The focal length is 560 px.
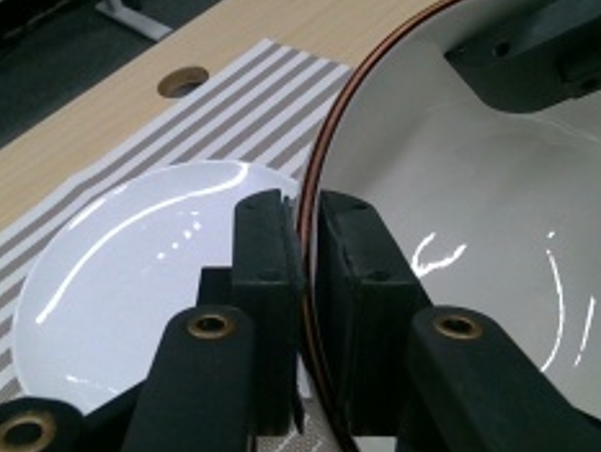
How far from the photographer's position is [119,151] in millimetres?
449

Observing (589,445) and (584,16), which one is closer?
(589,445)

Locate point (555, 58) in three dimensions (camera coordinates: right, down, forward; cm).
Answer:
(4.5, -3.0, 10.3)

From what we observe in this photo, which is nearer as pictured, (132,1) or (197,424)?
(197,424)

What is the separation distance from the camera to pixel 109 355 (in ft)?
1.016

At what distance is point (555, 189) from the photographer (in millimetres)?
140

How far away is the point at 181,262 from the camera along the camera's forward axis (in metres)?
0.347

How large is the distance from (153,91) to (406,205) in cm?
41.8

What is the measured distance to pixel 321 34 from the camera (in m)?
0.513

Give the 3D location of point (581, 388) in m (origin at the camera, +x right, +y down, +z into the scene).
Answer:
(0.063, 0.037, 0.132)

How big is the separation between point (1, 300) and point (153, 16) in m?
1.926

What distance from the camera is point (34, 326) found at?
12.73 inches

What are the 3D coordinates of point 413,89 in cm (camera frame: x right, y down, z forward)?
(2.2, -2.6, 10.9)

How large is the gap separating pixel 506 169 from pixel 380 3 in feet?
1.452

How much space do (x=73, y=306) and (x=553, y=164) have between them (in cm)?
28.8

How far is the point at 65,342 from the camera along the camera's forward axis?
12.52 inches

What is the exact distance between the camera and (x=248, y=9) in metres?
0.576

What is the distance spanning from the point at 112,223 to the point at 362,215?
0.318 metres

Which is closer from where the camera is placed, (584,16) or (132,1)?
(584,16)

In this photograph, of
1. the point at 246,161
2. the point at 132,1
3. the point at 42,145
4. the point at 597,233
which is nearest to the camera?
the point at 597,233

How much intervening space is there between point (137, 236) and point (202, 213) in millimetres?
46

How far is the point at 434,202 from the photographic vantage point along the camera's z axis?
13.7cm

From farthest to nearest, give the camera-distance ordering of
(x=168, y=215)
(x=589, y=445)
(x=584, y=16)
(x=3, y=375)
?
(x=168, y=215) > (x=3, y=375) > (x=584, y=16) > (x=589, y=445)
